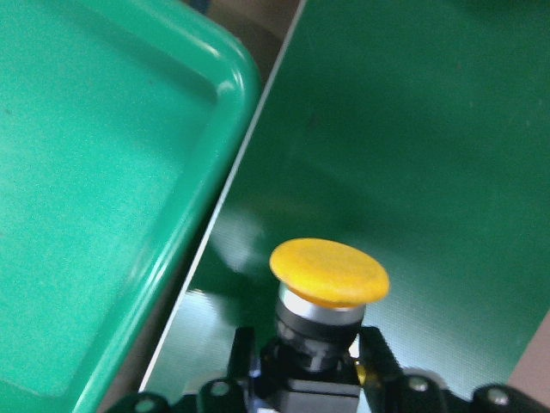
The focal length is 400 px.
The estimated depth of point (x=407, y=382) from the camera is 112 mm.
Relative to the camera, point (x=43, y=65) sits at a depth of 201 mm.
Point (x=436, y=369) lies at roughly 177 mm from the camera.
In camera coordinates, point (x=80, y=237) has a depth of 220 mm.
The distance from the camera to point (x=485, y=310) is 173 mm.
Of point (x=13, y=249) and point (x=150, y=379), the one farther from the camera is point (x=13, y=249).
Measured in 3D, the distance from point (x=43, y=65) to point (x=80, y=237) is 91 mm.
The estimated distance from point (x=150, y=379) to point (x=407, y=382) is 109 mm.
